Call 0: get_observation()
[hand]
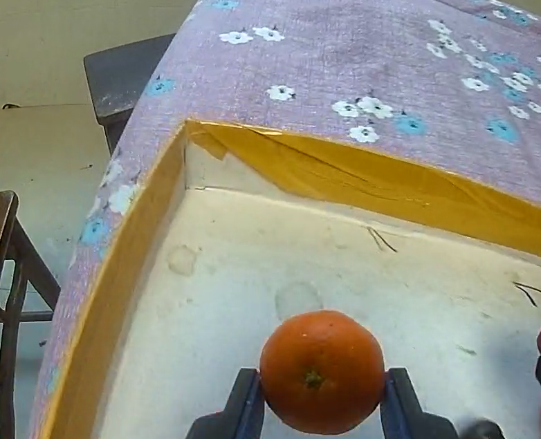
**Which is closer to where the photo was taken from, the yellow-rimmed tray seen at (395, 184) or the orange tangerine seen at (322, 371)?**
the orange tangerine

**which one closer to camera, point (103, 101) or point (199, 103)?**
point (199, 103)

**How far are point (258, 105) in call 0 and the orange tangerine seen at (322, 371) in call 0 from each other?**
218 mm

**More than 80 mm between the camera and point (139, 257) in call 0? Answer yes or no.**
yes

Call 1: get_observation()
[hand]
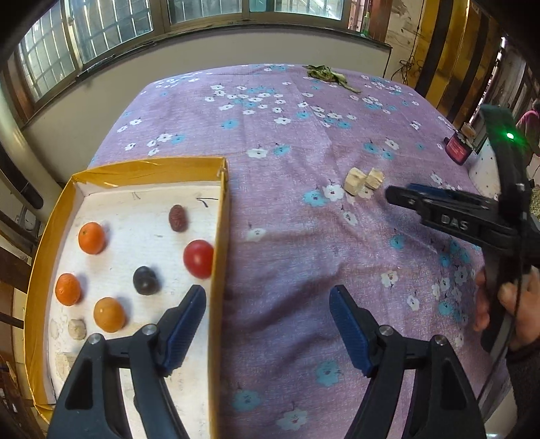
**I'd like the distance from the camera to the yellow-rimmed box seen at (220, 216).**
162 mm

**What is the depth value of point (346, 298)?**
98 mm

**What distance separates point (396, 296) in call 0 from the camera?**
196 mm

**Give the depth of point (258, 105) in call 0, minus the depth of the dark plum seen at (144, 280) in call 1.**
132 mm

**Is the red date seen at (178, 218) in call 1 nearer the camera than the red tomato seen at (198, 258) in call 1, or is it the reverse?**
the red tomato

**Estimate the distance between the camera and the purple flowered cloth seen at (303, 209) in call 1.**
211 mm

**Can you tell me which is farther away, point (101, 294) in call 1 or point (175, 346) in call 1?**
point (101, 294) in call 1

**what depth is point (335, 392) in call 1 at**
128 mm

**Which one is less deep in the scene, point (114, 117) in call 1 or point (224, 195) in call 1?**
point (224, 195) in call 1

